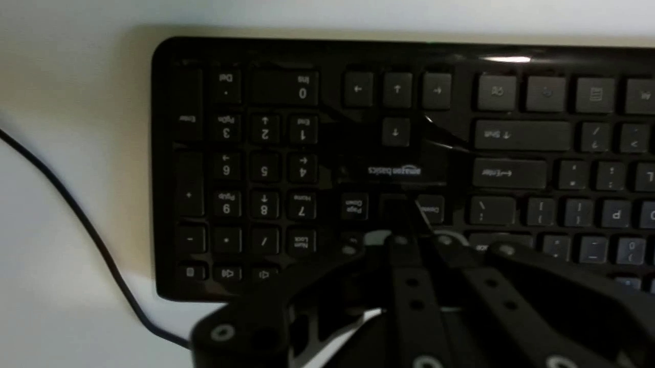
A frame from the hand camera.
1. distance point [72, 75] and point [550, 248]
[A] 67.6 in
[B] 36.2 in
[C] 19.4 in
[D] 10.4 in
D
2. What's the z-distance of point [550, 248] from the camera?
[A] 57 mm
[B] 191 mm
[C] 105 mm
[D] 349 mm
B
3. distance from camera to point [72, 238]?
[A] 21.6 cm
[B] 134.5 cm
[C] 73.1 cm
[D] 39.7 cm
A
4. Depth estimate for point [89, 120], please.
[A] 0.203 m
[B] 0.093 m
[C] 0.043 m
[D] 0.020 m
A
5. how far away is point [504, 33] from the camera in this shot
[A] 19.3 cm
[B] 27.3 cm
A
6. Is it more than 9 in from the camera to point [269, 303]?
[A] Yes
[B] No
B
